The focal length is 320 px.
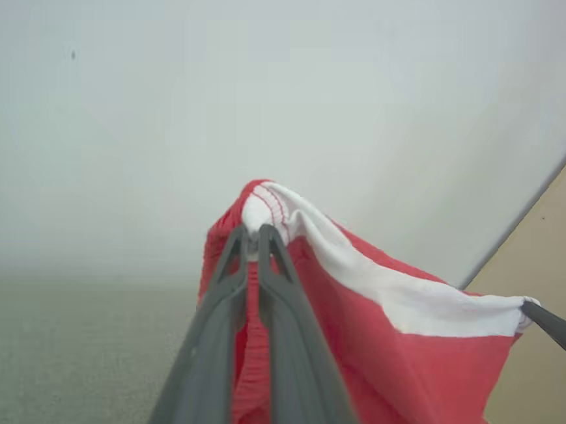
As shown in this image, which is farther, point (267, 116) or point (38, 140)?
point (267, 116)

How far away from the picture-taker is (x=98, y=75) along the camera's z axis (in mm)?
404

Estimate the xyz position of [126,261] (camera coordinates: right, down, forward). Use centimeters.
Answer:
(-28.5, 9.0, 54.9)

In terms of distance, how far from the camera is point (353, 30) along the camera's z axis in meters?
0.55

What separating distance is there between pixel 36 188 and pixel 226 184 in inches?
11.87

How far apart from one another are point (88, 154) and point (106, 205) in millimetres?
89

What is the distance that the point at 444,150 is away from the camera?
2.354 ft

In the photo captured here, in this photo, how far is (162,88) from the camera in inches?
17.84

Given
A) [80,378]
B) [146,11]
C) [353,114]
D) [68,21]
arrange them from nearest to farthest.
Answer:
[80,378]
[68,21]
[146,11]
[353,114]

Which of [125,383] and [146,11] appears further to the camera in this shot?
[146,11]

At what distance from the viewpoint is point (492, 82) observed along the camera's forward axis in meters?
0.73

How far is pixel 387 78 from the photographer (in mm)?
622

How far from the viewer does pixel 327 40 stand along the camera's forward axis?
540 mm

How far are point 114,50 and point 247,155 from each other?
26.0cm

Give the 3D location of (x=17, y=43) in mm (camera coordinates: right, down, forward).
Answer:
(-317, -203, 344)

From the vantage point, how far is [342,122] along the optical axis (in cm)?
63.0

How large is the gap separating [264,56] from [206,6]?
0.11 meters

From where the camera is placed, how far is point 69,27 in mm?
366

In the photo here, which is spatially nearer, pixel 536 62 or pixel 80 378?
pixel 80 378

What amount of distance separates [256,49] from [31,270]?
505 mm

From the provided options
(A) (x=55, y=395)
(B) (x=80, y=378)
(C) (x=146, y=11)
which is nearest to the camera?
(A) (x=55, y=395)

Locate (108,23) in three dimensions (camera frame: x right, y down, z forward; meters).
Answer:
(-0.222, -0.242, 0.386)

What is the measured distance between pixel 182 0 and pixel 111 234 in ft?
1.22
